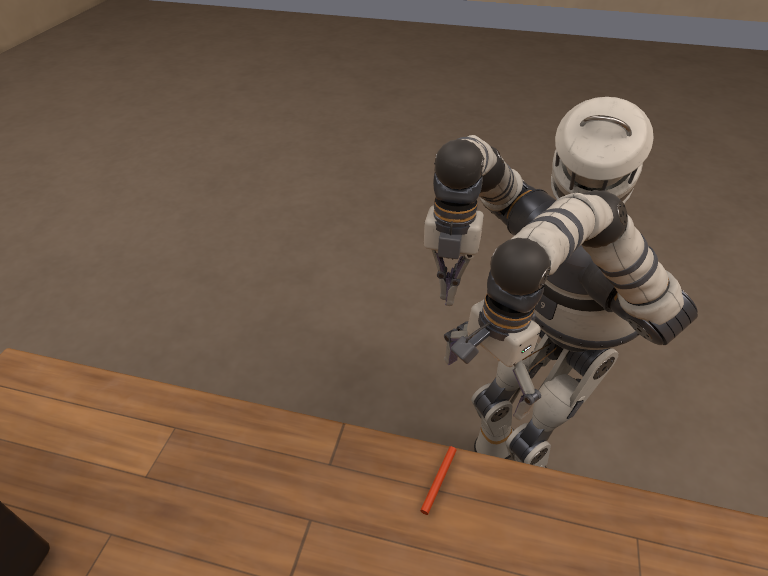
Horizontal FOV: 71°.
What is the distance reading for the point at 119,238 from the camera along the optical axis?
2841mm

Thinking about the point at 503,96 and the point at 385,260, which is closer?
the point at 385,260

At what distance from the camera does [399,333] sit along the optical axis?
2.358m

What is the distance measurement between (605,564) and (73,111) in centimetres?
435.3

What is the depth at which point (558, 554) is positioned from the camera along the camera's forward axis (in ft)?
3.015

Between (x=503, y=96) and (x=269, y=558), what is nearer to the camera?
(x=269, y=558)

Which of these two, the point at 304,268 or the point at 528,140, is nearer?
the point at 304,268

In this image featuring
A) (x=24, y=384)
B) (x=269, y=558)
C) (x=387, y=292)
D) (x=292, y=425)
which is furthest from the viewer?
(x=387, y=292)

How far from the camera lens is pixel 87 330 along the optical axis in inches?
93.62

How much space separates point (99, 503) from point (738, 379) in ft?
7.536

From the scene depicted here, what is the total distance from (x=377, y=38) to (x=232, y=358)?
12.302 ft

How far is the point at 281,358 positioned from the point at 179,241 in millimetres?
1013

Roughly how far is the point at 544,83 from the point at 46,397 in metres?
4.080

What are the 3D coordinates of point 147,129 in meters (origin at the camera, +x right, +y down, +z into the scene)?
(-1.634, -1.095, 3.695)

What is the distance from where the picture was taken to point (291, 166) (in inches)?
131.72

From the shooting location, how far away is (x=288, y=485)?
3.310 feet

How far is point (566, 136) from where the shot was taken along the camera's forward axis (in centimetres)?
85.7

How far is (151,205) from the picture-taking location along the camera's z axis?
10.020 feet

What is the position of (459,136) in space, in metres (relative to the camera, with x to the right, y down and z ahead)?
(0.509, -1.022, 3.607)

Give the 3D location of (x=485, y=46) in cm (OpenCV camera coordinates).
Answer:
(90.3, -215.0, 476.0)

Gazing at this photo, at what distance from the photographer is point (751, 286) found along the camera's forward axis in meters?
2.560

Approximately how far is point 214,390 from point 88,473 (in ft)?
3.692

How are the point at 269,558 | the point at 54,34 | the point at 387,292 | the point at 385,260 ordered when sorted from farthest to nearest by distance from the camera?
the point at 54,34 > the point at 385,260 > the point at 387,292 > the point at 269,558
